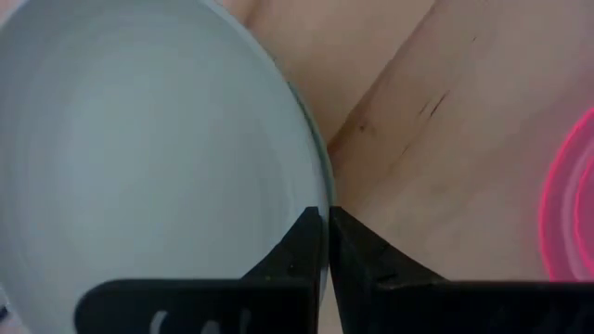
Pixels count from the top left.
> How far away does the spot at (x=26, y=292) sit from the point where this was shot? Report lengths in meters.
About 0.161 meters.
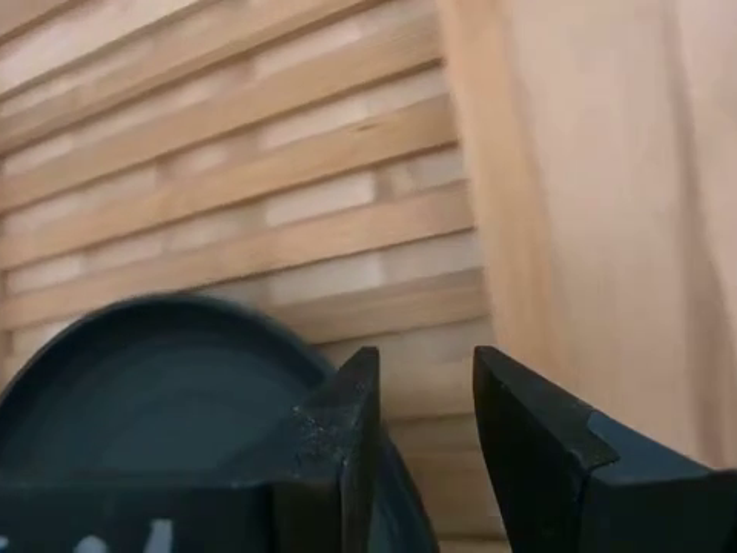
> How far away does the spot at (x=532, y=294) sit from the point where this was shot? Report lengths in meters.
About 0.133 meters.
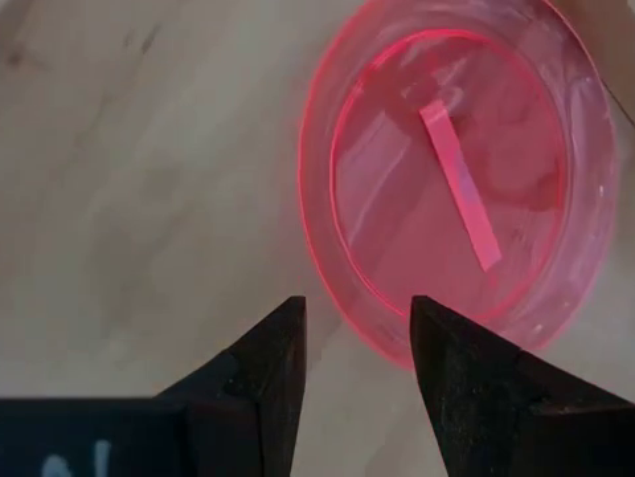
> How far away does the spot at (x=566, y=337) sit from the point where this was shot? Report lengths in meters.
About 0.229 meters.
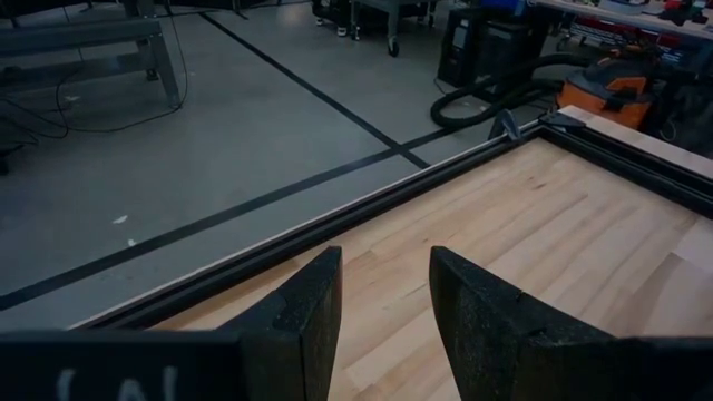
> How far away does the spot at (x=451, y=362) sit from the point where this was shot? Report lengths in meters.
About 0.089 meters.
